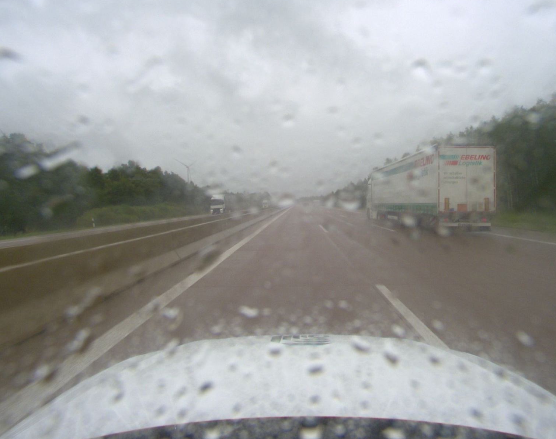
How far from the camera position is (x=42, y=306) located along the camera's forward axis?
4.66m

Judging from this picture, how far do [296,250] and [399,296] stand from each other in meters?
5.93

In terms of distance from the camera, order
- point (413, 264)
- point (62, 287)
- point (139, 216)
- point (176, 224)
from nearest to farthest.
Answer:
point (62, 287), point (413, 264), point (176, 224), point (139, 216)

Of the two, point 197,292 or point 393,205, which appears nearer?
point 197,292

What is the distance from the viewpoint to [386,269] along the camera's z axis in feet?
26.2

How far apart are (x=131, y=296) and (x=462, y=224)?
474 inches

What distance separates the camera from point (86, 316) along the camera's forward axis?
203 inches

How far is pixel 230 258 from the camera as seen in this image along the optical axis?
33.5 feet

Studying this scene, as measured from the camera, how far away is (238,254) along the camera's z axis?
11046mm

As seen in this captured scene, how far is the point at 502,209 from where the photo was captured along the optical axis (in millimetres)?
14118

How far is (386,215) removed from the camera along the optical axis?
24846 mm

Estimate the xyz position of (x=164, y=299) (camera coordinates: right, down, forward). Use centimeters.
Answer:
(-179, 125, 588)

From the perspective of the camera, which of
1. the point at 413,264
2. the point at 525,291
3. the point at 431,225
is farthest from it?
the point at 431,225

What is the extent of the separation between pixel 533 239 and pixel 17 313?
52.2 feet

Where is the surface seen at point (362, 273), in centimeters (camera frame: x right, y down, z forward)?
(184, 113, 770)

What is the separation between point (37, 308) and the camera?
4.62 metres

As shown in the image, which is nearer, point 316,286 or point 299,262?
point 316,286

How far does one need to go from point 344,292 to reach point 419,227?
10.9 meters

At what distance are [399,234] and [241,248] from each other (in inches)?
308

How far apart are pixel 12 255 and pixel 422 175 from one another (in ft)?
44.3

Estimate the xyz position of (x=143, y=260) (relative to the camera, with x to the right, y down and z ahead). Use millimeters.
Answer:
(-2791, 841, 7710)

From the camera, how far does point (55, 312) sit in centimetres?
482

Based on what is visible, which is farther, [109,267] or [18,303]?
[109,267]
